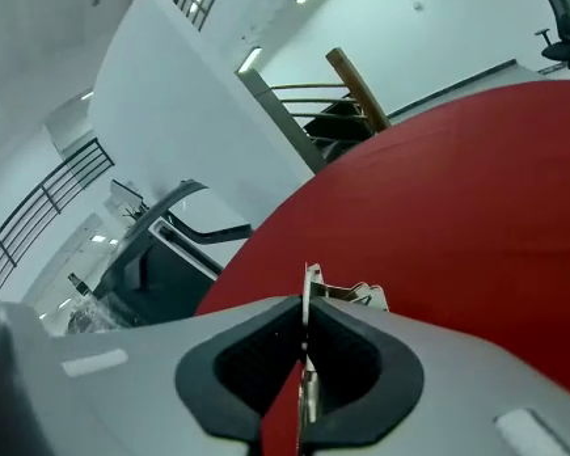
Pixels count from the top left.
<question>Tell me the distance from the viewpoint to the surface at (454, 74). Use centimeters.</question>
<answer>Approx. 152.5 centimeters.</answer>
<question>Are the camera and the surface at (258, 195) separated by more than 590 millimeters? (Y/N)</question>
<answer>Y.</answer>
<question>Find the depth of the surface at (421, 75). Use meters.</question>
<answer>Approx. 1.791 meters.</answer>
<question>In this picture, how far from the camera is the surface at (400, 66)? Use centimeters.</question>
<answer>Approx. 185.7 centimeters.</answer>
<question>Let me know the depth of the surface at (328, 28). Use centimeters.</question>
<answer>Approx. 192.7 centimeters.</answer>
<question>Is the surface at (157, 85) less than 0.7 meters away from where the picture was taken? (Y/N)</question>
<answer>N.</answer>
